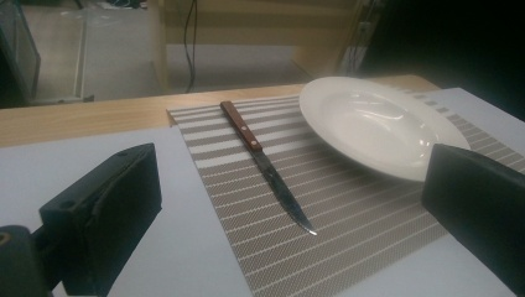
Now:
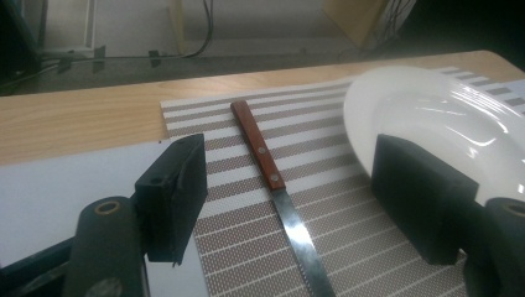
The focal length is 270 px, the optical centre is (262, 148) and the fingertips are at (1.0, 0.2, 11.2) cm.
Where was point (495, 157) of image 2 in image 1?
[403, 126]
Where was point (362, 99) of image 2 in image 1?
[312, 97]
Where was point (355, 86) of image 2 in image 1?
[307, 89]
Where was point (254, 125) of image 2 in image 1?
[238, 115]
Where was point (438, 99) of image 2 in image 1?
[365, 95]
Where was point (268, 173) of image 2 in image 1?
[250, 141]
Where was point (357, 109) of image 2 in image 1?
[309, 102]
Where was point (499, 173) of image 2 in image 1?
[406, 134]
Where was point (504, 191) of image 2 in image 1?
[410, 144]
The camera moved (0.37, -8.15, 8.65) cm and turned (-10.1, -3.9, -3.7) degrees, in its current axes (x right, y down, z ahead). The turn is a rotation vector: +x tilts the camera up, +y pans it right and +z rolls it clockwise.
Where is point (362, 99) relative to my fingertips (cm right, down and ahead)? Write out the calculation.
In image 1: (312, 97)
Lens distortion: small
Corrected for the turn = (312, 97) rotated by (10.1, 3.9, 3.7) degrees = (339, 48)
Disparity in y = 48 − 99 = -51 px
Pixels from centre = 48 − 148 = -100 px
Depth = (focal length × move down − pixels from centre × move ahead) ÷ disparity = (270 × (-8.15) − (-100) × 8.65) ÷ (-51) = (-2200.5 − (-865)) ÷ (-51) = -1335.5 ÷ (-51) = 26.2 cm
Right of the camera = (x − centre x) × depth ÷ focal length = (362 − 262) × 26.2 ÷ 270 = 9.7 cm
Down from the camera = (y − centre y) × depth ÷ focal length = (99 − 148) × 26.2 ÷ 270 = -4.8 cm
From the fingertips = (right, down, depth) − fingertips = (9.7, -4.8, 26.2) − (1.0, 0.2, 11.2) = (8.7, -5.0, 15.0) cm
Between the fingers? no
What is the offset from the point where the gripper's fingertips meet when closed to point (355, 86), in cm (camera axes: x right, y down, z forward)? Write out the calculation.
In image 1: (307, 89)
Lens distortion: small
Corrected for the turn = (307, 89) rotated by (10.1, 3.9, 3.7) degrees = (335, 39)
Disparity in y = 39 − 86 = -47 px
Pixels from centre = 39 − 148 = -109 px
Depth = (focal length × move down − pixels from centre × move ahead) ÷ disparity = (270 × (-8.15) − (-109) × 8.65) ÷ (-47) = (-2200.5 − (-942.85)) ÷ (-47) = -1257.65 ÷ (-47) = 26.8 cm
Right of the camera ≈ 9.3 cm
Down from the camera ≈ -6.3 cm
From the fingertips = (right, down, depth) − fingertips = (9.3, -6.3, 26.8) − (1.0, 0.2, 11.2) = (8.3, -6.5, 15.6) cm
Between the fingers? no
